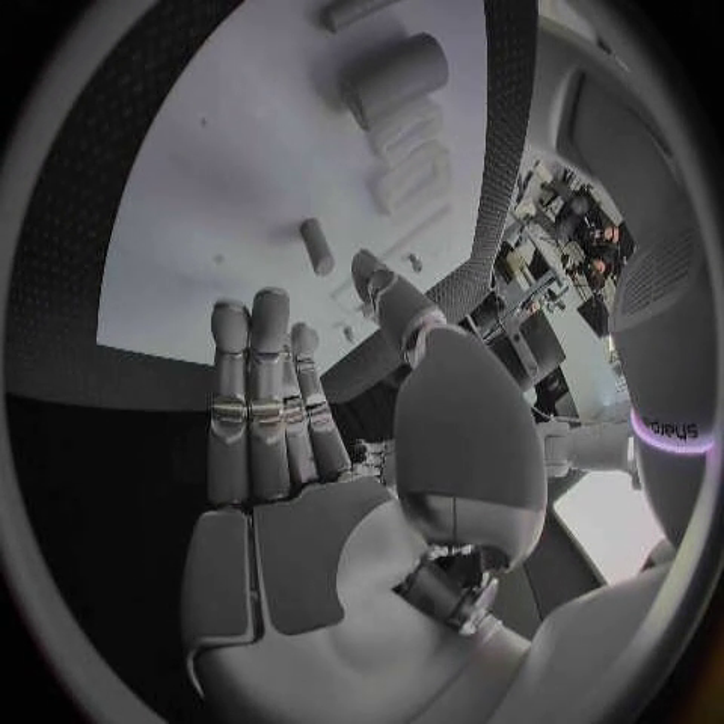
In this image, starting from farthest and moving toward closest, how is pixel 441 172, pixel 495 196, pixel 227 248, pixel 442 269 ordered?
pixel 442 269 > pixel 495 196 > pixel 441 172 > pixel 227 248

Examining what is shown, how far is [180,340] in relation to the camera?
162 mm

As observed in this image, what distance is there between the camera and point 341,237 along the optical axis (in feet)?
0.579

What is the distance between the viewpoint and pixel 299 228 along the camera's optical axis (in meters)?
0.148

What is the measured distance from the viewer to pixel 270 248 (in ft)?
0.489

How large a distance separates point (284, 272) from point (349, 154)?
10.1 cm

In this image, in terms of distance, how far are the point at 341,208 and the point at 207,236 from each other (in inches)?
4.23

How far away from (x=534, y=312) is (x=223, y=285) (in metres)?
1.538

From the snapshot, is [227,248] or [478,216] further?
[478,216]

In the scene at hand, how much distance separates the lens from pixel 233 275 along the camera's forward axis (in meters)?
0.148

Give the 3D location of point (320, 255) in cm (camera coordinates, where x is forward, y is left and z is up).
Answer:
(13.0, 2.5, 5.8)

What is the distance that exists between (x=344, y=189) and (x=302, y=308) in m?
0.122

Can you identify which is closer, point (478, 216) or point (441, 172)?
point (441, 172)

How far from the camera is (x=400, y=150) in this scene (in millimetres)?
126

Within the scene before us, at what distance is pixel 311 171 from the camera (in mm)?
116

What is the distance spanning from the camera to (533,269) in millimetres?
1122

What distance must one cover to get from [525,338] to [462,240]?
1.136 m

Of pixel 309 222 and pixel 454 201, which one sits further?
pixel 454 201

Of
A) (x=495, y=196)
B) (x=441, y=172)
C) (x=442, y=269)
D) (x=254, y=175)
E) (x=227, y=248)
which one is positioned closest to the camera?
(x=254, y=175)

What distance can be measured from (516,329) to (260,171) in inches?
53.04

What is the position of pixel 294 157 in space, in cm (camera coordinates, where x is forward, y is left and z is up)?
(10.3, 4.1, 10.7)

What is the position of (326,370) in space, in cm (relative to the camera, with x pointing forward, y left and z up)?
(43.2, 6.6, -1.5)

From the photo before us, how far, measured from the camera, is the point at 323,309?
9.94 inches
